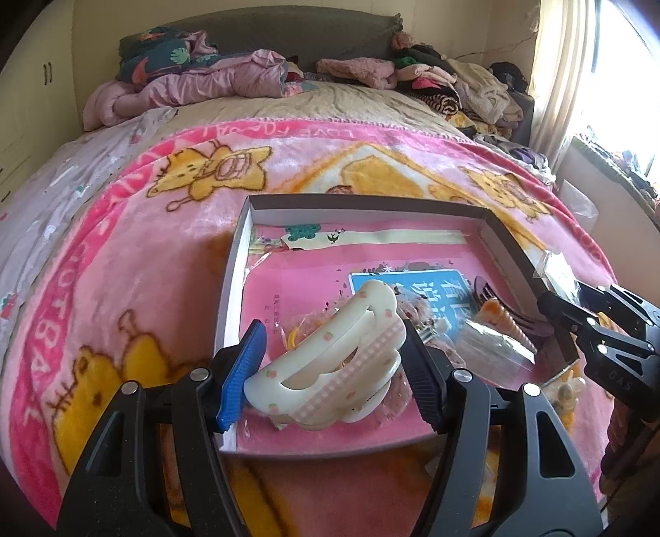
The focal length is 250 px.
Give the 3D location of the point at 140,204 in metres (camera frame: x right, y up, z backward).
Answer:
(-0.273, 0.085, -0.286)

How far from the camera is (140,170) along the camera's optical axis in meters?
0.328

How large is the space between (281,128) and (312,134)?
0.072 m

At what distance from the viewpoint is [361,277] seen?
0.755 ft

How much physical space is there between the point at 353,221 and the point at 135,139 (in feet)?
2.387

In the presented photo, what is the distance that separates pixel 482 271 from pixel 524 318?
0.077 metres

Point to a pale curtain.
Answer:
(557, 83)

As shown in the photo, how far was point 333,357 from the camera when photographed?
9.2cm

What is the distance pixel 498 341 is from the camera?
6.66 inches

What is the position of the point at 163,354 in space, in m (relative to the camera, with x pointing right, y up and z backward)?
(-0.128, -0.070, -0.157)

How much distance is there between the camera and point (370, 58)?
3.996ft

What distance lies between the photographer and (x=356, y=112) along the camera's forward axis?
731 millimetres

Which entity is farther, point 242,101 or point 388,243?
point 242,101

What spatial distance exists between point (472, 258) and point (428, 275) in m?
0.079

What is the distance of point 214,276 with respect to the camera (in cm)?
21.7

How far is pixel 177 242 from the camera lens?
0.784 feet

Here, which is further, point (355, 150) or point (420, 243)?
point (355, 150)

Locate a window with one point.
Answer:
(619, 74)

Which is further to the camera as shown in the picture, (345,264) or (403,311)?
(345,264)
